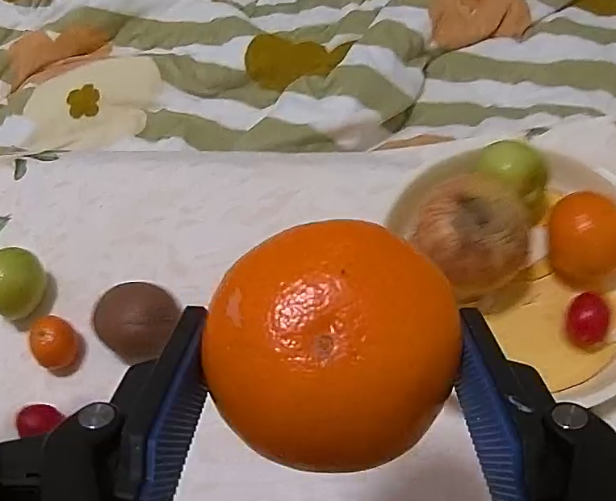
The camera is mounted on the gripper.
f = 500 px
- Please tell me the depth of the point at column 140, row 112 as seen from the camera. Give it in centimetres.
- 77.2 centimetres
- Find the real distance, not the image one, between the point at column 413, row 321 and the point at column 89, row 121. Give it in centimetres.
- 81.2 centimetres
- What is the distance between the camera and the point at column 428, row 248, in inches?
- 10.6 inches
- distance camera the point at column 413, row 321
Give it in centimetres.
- 9.6 centimetres
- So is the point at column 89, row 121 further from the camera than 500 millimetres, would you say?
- yes
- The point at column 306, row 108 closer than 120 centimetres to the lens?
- yes
